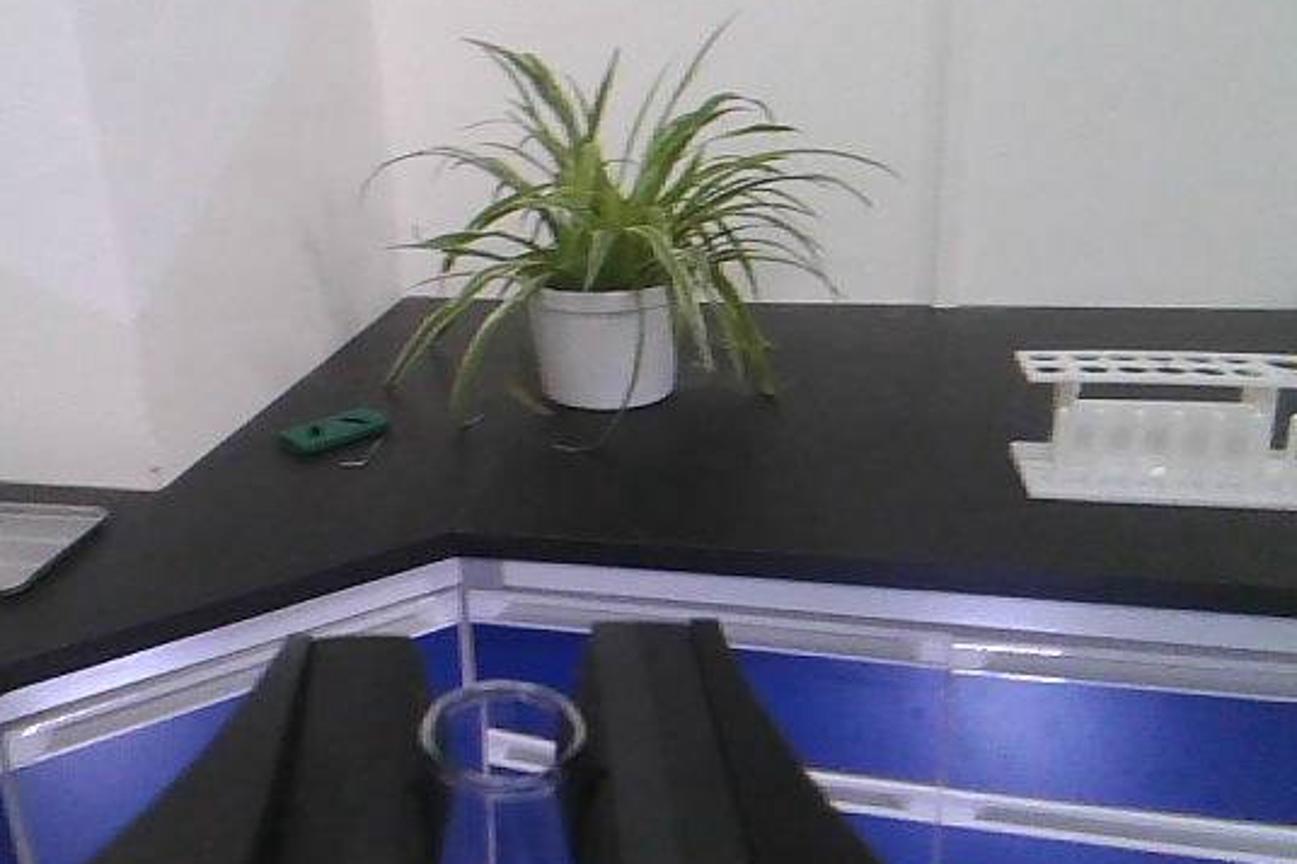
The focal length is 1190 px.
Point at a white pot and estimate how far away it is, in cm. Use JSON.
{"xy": [601, 342], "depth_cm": 119.2}
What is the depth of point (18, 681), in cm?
84.7
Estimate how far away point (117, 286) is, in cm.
103.1
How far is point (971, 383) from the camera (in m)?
1.246
